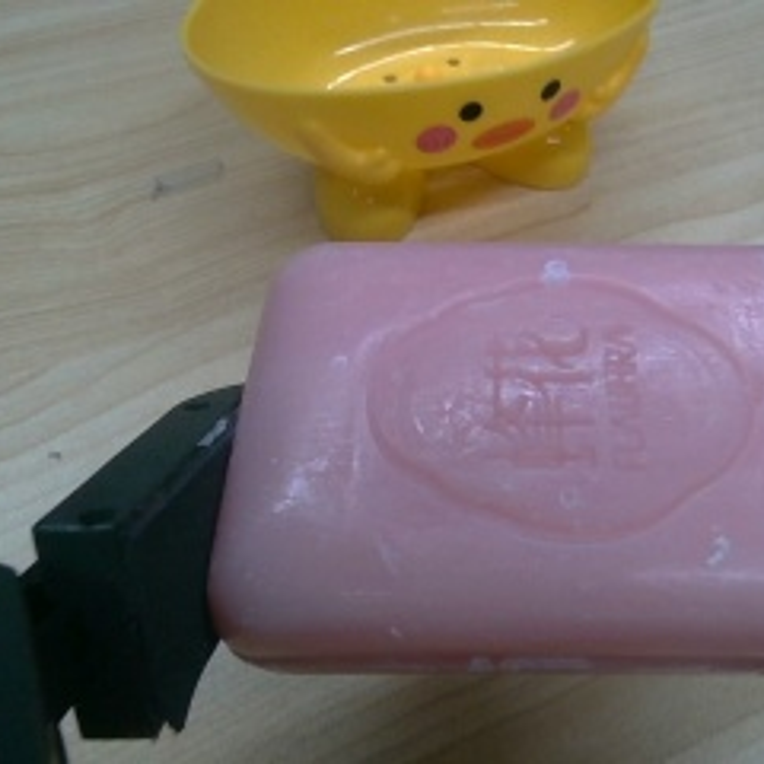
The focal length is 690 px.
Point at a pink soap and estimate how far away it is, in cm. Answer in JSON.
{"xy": [568, 453], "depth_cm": 7.6}
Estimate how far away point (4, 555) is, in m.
0.150
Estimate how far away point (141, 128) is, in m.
0.220
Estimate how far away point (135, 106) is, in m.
0.225
